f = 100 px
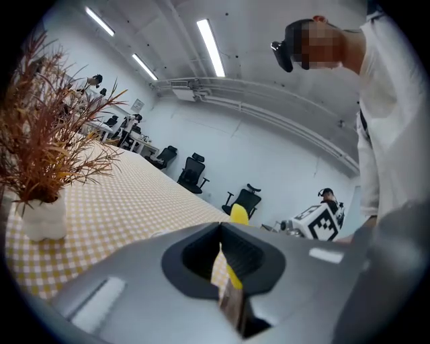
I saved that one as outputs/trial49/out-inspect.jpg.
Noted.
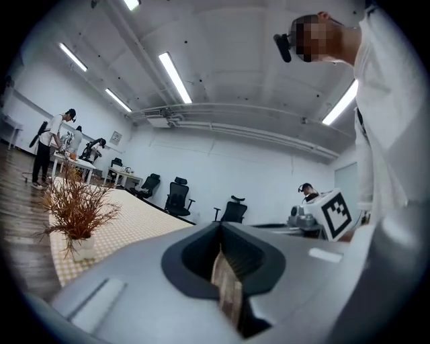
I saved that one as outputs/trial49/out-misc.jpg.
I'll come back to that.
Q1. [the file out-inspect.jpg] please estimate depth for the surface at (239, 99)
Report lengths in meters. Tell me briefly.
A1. Estimated at 2.74 m.

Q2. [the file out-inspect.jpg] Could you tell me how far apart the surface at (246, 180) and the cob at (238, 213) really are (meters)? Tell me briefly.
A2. Just about 2.30 m.

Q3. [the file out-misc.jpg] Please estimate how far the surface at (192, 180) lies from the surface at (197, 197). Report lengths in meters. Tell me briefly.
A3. Somewhere around 0.49 m.

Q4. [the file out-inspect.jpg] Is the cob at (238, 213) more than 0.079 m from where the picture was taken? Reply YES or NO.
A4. YES

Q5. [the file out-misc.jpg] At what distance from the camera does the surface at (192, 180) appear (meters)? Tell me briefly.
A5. The depth is 2.77 m.

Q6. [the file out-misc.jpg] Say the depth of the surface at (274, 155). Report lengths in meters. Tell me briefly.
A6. Looks like 2.59 m.

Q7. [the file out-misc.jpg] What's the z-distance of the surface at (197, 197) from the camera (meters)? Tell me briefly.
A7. The depth is 2.61 m.

